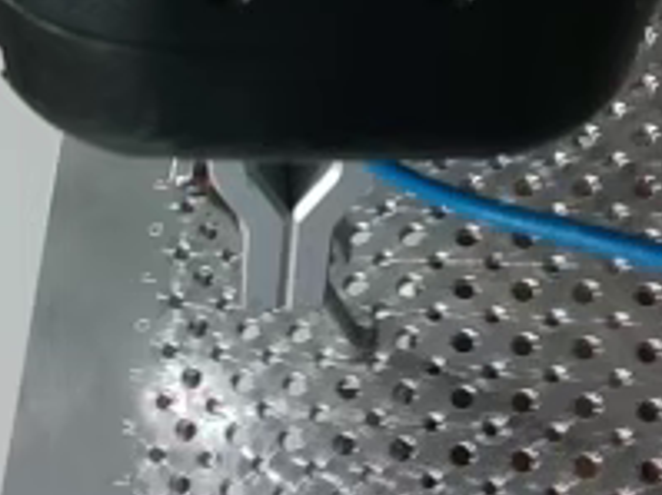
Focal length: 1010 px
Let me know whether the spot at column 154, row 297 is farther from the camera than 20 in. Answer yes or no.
no
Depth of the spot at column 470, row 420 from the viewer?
about 14.3 in
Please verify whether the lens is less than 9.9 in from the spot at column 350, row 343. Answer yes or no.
no
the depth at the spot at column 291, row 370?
about 15.0 in
